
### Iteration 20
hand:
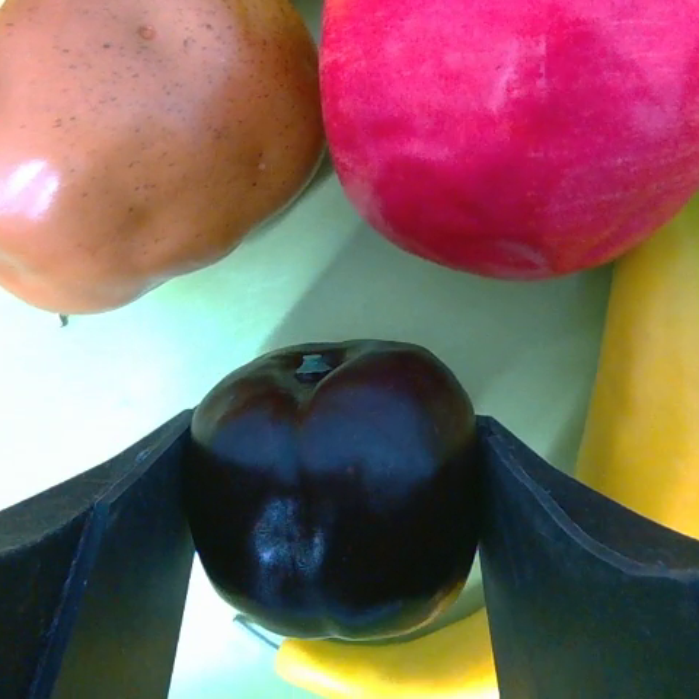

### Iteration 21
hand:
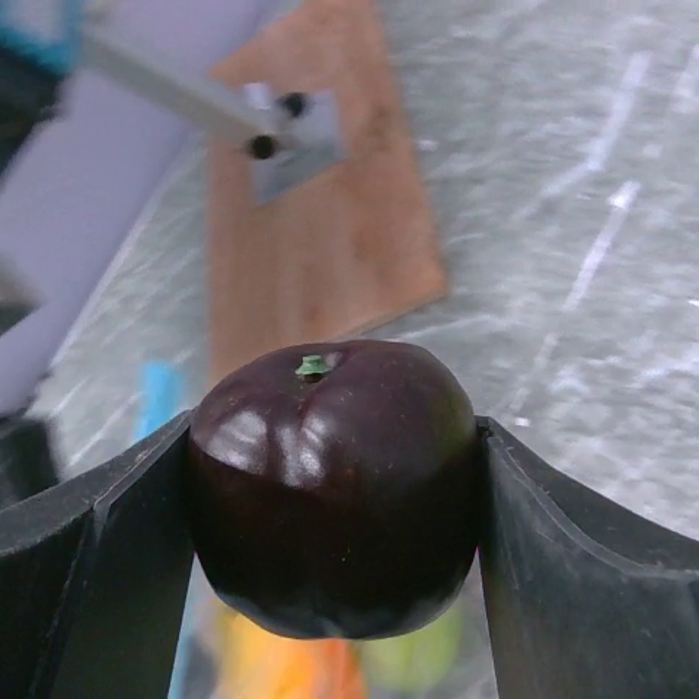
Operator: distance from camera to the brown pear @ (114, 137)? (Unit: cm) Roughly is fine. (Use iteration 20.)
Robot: ~11 centimeters
